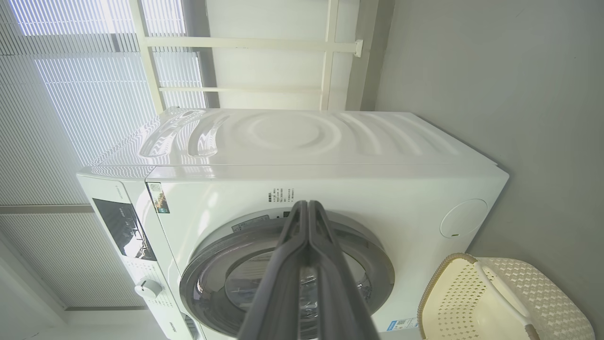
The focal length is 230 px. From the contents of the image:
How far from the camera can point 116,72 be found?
3.784 feet

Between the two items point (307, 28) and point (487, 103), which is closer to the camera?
point (487, 103)

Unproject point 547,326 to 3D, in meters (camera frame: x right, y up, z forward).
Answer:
(0.365, -0.202, 0.314)

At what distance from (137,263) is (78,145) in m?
1.307

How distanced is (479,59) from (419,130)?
0.213 m

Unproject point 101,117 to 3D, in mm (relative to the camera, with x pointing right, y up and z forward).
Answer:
(-1113, 398, 1261)

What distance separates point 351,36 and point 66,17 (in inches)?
53.86

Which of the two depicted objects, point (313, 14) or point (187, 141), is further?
point (313, 14)

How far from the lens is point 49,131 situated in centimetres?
125.8

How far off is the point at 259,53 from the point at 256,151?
865 mm

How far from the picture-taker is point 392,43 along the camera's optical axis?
1.004m

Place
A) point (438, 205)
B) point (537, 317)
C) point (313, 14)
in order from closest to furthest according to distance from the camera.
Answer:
1. point (537, 317)
2. point (438, 205)
3. point (313, 14)

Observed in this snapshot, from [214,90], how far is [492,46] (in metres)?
1.114

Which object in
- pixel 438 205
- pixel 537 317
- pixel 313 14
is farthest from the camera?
pixel 313 14

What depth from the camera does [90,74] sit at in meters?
1.152

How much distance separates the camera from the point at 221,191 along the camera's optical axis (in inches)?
16.16

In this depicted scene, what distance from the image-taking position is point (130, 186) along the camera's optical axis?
401 millimetres

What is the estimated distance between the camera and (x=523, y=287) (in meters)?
0.371

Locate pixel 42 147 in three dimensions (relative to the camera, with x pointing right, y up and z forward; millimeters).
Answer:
(-1523, 245, 1298)

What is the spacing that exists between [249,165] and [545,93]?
574 mm

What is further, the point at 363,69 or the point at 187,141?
the point at 363,69

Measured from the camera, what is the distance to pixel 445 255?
0.532 meters

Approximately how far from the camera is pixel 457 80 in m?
0.628
